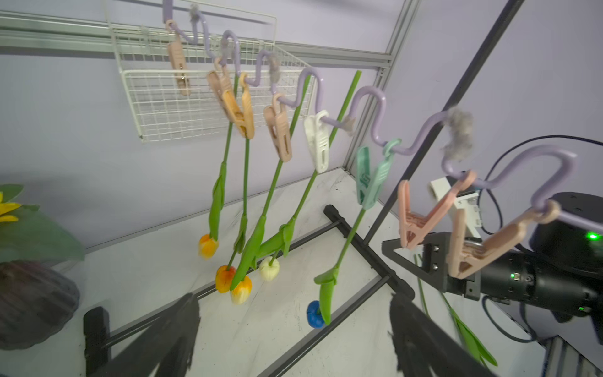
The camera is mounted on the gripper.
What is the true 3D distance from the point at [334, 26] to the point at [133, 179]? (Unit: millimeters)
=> approx 563 millimetres
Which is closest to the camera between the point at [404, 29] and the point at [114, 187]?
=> The closer one is the point at [114, 187].
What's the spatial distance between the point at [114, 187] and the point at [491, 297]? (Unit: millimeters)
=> Straight line: 651 millimetres.
